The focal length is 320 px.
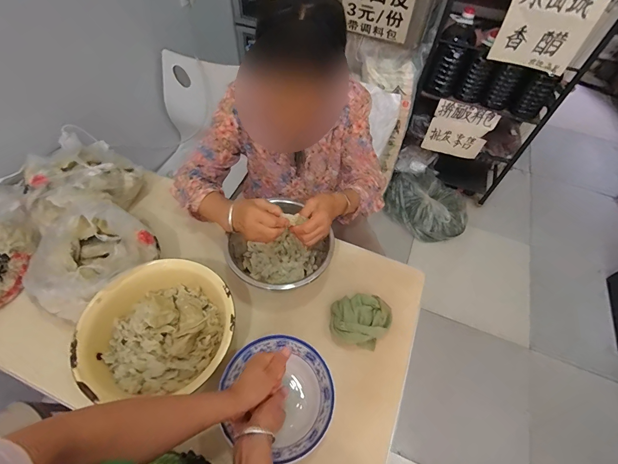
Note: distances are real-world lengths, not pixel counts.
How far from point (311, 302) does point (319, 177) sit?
40.7cm

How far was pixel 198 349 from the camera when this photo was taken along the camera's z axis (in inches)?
24.37

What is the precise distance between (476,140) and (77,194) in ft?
5.370

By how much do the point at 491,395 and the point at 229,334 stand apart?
1.367 m

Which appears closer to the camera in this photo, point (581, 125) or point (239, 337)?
point (239, 337)

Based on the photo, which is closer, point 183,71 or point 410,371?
point 183,71

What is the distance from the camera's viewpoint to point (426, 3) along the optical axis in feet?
3.946

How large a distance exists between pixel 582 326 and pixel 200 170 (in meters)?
1.974

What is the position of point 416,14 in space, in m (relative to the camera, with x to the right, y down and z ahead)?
(0.424, -0.859, 1.250)

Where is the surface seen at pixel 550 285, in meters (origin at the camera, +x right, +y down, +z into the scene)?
(1.412, 0.314, 1.846)

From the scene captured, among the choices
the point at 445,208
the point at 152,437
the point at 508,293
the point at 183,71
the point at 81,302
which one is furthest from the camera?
the point at 445,208

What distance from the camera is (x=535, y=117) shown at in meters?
1.454

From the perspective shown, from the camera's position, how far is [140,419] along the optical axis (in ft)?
1.144

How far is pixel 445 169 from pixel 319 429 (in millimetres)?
1759

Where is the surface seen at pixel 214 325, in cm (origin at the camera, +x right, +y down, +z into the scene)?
(-19.3, 19.3, 64.9)

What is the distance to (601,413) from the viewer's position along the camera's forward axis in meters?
1.403

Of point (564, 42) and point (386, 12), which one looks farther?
point (386, 12)

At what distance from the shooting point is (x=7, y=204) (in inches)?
29.69

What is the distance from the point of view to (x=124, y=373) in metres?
0.582

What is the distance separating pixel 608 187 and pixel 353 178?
80.01 inches

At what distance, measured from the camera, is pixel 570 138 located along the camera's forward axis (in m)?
2.143

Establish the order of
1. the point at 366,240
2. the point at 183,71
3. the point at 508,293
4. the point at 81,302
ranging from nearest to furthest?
the point at 81,302 → the point at 366,240 → the point at 183,71 → the point at 508,293

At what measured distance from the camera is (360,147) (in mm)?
858
